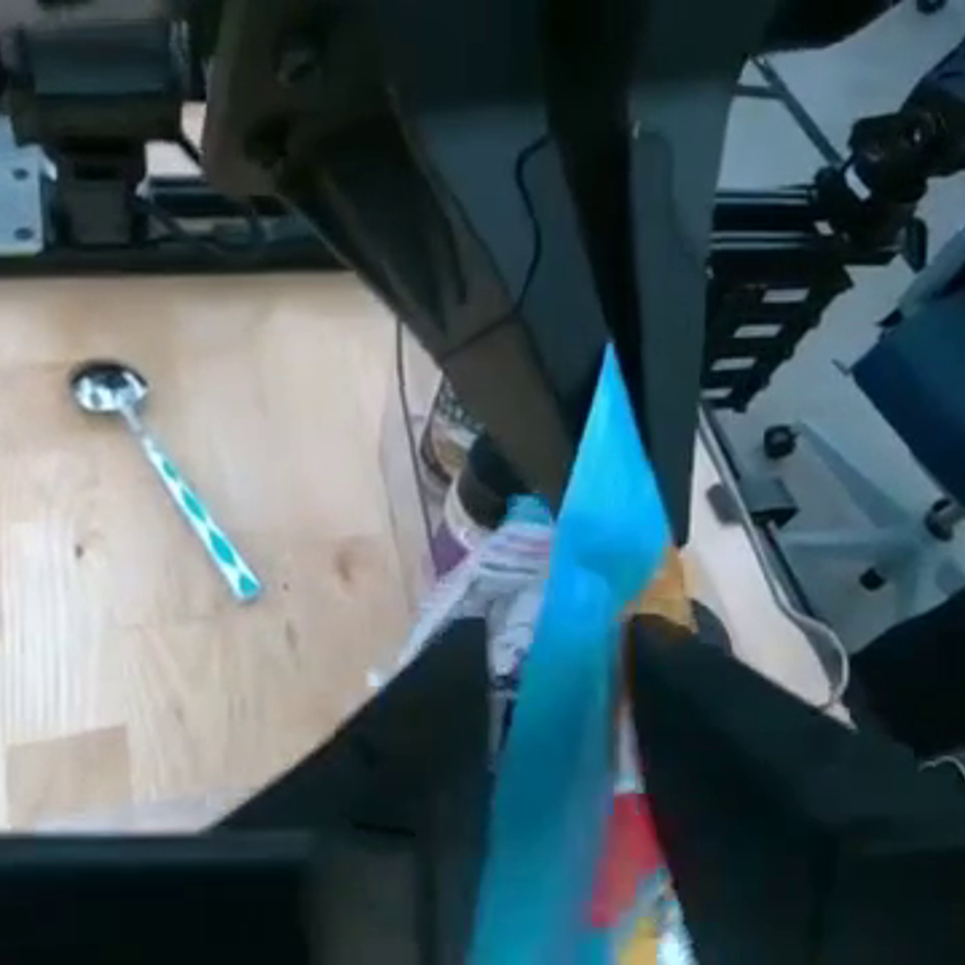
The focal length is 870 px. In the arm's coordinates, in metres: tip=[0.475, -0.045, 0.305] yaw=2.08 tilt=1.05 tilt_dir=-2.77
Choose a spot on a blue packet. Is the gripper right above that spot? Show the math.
Blue packet: at (577, 577)
Spot straight below the gripper: (550, 643)
Error right in the picture ≈ 0.000 m
Error up in the picture ≈ 0.004 m
Picture right, in the arm's axes = (cos(yaw), sin(yaw)) = (cos(2.08), sin(2.08)) = (-0.487, 0.873)
Picture up, in the arm's axes = (-sin(yaw), cos(yaw)) = (-0.873, -0.487)
Move = error right × picture right + error up × picture up = 0.000 × (-0.487, 0.873) + 0.004 × (-0.873, -0.487) = (-0.003, -0.002) m
Goal = tip + move = (0.475, -0.045) + (-0.003, -0.002) = (0.472, -0.047) m
Distance to move = √((-0.003)² + (-0.002)²) = 0.004 m
Lined up (within 0.02 m)? 0.004 < 0.02, so yes
